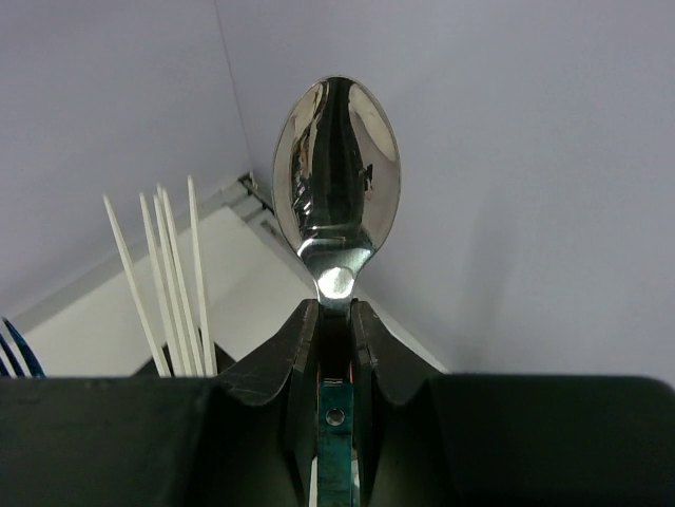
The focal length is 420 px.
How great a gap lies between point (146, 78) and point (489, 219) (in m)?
0.303

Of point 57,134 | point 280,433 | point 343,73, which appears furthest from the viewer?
point 57,134

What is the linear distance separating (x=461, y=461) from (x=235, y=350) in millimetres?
368

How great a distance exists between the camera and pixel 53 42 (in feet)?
0.952

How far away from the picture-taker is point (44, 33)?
283 millimetres

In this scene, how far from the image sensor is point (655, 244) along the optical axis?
0.185 meters

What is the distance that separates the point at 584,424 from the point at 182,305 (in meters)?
0.221

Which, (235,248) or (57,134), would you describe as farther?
(235,248)

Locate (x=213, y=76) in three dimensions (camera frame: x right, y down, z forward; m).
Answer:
(-0.115, -0.168, 0.396)

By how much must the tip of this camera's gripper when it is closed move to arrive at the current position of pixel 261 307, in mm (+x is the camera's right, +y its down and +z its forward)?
(-70, 33, 251)

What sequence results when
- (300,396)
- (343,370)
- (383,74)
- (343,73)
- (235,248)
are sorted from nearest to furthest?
(300,396) → (343,370) → (383,74) → (343,73) → (235,248)

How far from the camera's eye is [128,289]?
410 millimetres

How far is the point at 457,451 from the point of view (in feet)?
0.103

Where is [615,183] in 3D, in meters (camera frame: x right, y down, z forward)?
(0.125, -0.030, 0.183)

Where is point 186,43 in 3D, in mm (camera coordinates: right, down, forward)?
(-128, -180, 357)

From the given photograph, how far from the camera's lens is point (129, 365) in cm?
36.9

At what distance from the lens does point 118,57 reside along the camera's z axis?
0.326 metres

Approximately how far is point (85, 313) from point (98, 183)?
12.5 centimetres

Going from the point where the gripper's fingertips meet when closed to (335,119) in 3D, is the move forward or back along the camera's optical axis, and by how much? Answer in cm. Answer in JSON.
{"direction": "back", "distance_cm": 3.1}

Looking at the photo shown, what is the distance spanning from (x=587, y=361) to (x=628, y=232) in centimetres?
10.7

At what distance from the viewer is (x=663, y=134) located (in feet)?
0.519

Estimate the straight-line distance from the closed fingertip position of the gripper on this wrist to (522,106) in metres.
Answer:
0.135

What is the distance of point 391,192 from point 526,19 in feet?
0.366

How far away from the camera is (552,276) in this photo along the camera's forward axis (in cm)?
24.2

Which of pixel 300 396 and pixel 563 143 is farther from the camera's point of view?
pixel 563 143

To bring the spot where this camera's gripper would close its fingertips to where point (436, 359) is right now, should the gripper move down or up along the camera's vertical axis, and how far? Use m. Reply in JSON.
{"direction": "down", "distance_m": 0.087}

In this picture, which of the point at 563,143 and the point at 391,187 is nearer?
the point at 391,187
